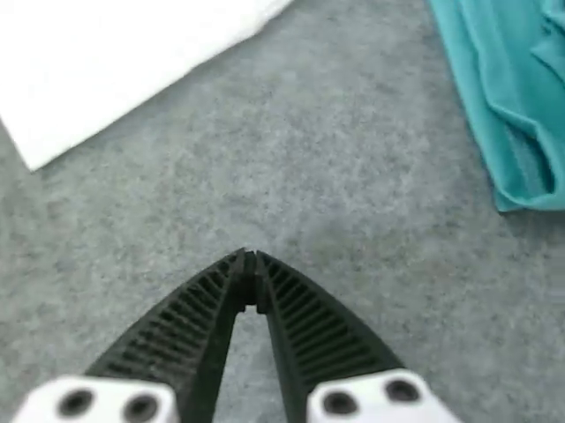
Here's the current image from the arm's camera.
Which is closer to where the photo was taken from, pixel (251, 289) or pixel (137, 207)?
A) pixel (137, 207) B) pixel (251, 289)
B)

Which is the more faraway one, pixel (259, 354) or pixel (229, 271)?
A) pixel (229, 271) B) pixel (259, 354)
B)

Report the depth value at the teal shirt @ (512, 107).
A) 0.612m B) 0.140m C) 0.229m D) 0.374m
B)

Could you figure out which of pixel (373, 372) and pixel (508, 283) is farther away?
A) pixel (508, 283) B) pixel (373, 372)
A)

